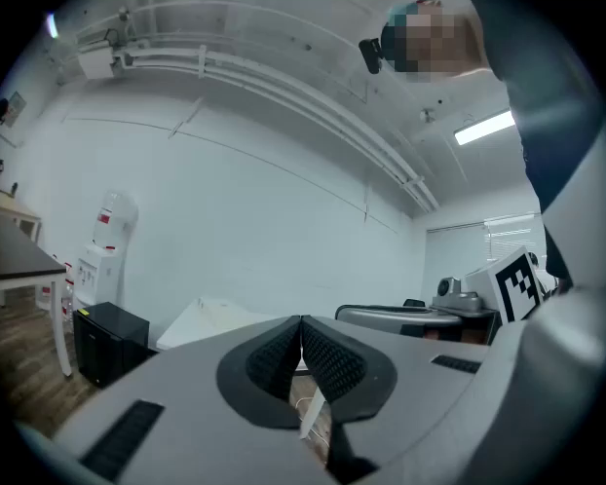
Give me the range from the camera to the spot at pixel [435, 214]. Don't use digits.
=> two hundred thirteen centimetres
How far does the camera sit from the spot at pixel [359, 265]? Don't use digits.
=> one hundred eighty-four centimetres
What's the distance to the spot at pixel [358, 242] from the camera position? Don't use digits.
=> one hundred eighty-six centimetres
